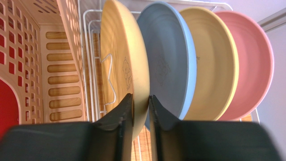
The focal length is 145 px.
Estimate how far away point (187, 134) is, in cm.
3.2
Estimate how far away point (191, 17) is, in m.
0.231
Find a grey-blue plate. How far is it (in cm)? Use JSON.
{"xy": [167, 60], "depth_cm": 18.7}
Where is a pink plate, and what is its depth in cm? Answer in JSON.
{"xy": [251, 67], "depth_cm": 22.0}
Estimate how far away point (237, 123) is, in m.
0.034
